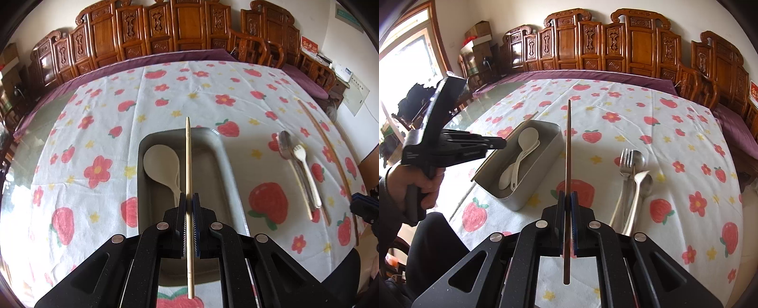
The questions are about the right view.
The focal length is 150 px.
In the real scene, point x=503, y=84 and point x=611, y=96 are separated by 32.2 inches, point to point.
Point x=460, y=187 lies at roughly 12.4 inches from the camera.
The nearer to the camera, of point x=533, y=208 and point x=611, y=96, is point x=533, y=208.
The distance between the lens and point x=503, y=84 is 35.4 inches.
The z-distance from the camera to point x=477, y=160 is 14.7 inches.
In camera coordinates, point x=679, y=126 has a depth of 13.8 inches.
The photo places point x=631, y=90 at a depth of 20.8 inches.
